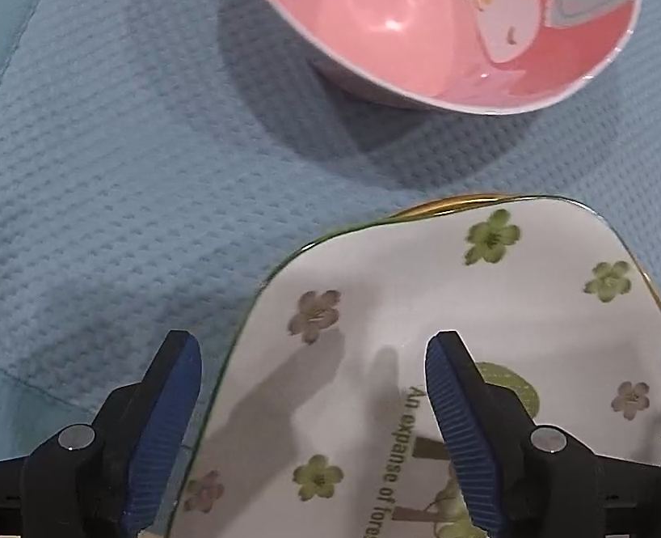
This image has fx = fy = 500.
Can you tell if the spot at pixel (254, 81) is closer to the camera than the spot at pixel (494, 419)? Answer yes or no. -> no
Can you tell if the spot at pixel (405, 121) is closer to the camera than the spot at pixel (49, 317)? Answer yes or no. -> no
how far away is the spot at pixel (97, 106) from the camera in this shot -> 151 millimeters
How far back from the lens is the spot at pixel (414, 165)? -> 174 millimeters
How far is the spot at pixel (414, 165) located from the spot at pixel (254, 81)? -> 64 millimeters
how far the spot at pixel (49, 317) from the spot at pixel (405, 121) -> 141 millimeters
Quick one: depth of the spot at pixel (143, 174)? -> 154 millimeters
